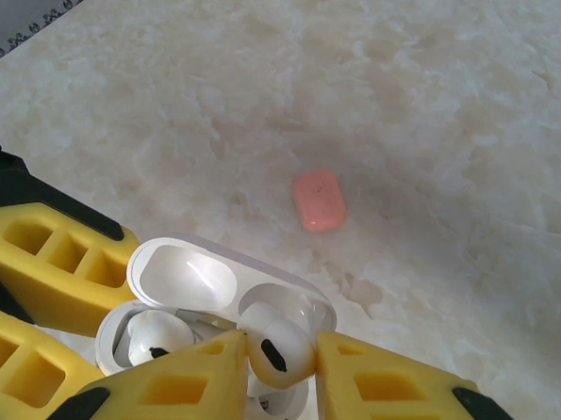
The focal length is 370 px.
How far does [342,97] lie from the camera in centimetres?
40.7

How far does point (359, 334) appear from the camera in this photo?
32.1 cm

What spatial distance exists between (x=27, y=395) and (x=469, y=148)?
39.7 cm

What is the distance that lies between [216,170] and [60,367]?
1.006 feet

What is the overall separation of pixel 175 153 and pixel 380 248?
23.2cm

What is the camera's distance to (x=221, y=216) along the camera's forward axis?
1.210 feet

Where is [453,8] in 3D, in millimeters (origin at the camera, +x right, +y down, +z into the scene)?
(208, -241, 440)

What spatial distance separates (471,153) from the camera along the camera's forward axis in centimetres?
37.3

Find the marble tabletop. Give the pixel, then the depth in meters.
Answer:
(431, 121), 0.389 meters

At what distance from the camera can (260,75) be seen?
0.426 metres

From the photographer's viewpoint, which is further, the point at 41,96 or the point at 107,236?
the point at 41,96

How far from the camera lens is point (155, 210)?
0.376 meters

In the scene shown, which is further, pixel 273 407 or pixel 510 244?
pixel 510 244

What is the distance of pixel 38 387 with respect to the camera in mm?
91

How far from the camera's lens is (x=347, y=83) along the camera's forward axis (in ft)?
1.357

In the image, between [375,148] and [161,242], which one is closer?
[161,242]

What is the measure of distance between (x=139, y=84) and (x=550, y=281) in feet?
1.543

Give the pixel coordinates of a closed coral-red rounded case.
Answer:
(318, 199)

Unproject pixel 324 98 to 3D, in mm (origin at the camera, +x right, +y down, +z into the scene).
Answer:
(49, -123, 409)
